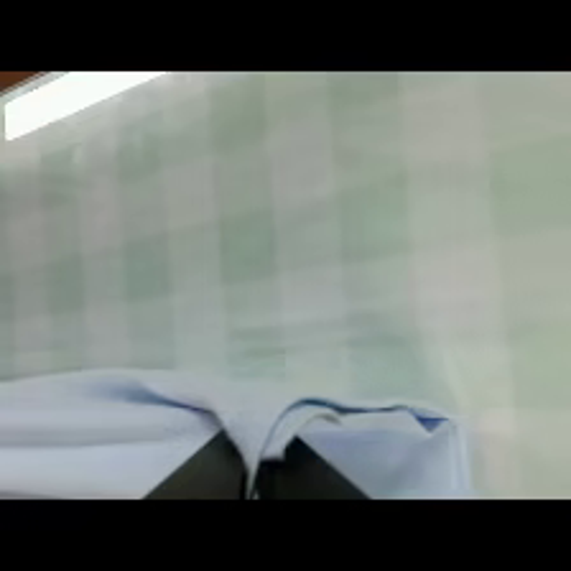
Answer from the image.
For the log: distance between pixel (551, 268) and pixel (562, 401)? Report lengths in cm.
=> 6.1 centimeters
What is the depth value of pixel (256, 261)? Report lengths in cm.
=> 35.3 centimeters
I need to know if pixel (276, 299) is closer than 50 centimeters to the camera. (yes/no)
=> yes
